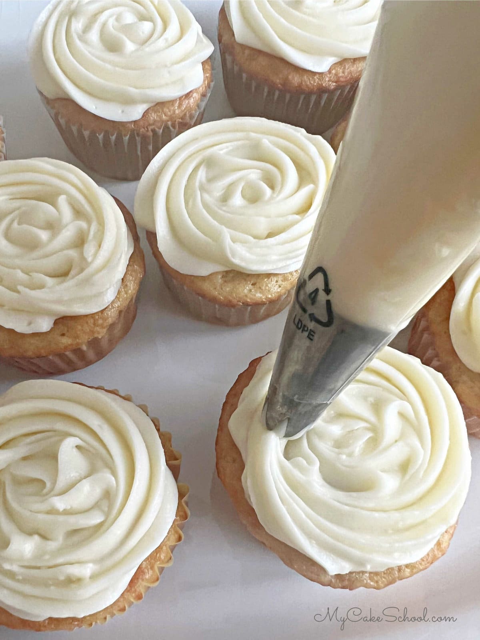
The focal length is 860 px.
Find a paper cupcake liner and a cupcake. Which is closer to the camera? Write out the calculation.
Paper cupcake liner: pixel (120, 145), depth ≈ 33.7 cm
Cupcake: pixel (351, 473), depth ≈ 26.6 cm
Comparison: 26.6 < 33.7
Closer: cupcake
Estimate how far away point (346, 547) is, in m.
0.256
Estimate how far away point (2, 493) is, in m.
0.266
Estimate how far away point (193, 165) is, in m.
0.315
